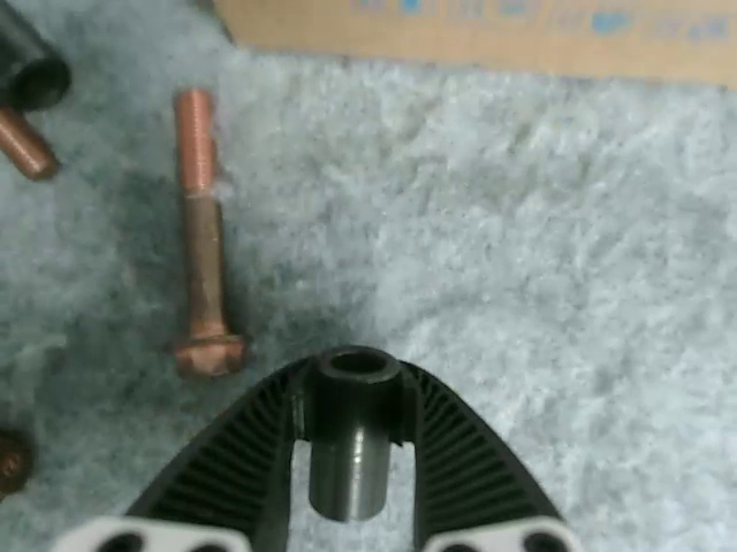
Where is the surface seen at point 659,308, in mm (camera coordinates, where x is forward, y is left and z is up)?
(137, -73, -8)

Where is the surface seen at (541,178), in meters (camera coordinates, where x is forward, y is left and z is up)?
(0.140, -0.043, 0.026)

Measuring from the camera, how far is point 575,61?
0.440 feet

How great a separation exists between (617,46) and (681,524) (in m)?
0.121

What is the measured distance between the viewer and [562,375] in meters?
0.136

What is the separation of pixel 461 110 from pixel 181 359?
0.097m

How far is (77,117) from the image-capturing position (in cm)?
14.1

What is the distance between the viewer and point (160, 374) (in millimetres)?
135

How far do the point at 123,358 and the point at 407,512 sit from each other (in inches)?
3.28

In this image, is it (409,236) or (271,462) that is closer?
(271,462)

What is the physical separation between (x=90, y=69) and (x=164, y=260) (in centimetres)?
5.7

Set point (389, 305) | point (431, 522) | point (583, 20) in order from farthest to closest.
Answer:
1. point (389, 305)
2. point (583, 20)
3. point (431, 522)

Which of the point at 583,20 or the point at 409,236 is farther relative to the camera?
the point at 409,236

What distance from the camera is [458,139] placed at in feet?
0.462

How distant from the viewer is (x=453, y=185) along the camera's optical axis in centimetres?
14.0

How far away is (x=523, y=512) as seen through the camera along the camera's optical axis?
81 millimetres

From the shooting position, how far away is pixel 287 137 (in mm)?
141

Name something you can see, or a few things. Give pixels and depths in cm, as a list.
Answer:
- black sleeve (349,449): 10.7 cm
